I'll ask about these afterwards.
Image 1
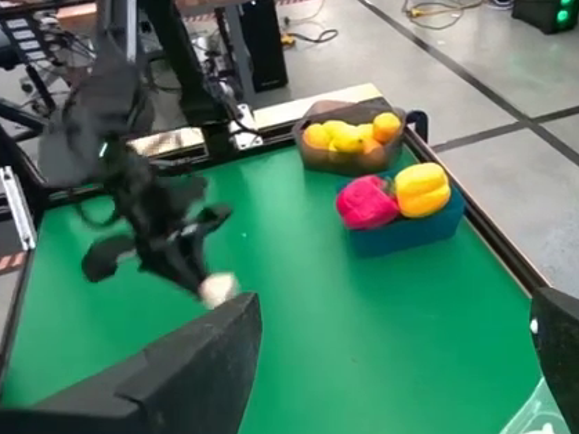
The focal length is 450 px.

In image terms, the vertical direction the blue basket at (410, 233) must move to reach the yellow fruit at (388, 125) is up.
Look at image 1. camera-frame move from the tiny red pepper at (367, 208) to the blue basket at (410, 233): 68 millimetres right, 35 millimetres down and 51 millimetres forward
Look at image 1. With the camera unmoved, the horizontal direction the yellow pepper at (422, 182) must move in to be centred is left.
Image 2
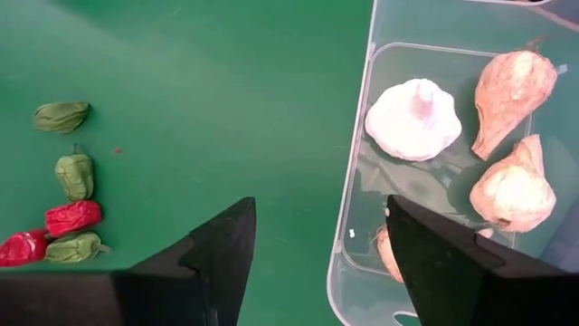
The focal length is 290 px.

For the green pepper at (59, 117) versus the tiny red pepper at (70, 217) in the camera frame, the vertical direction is up.
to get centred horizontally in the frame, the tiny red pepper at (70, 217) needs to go right.
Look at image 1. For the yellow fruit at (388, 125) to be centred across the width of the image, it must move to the left.
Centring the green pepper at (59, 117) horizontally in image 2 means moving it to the right.
